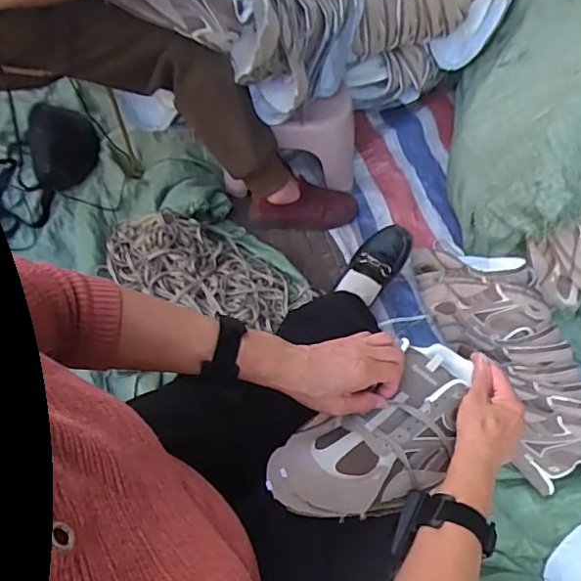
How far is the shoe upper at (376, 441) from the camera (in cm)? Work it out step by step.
Edge pixels: (293, 513), (470, 361)
Physical span: about 24.3 cm
Span in the image = sqrt((470 - 293)^2 + (513 - 361)^2) = 233 px
Focal length: about 550 px
Depth = focal length * physical span / span in the image = 550 * 24.3 / 233 = 57.4 cm
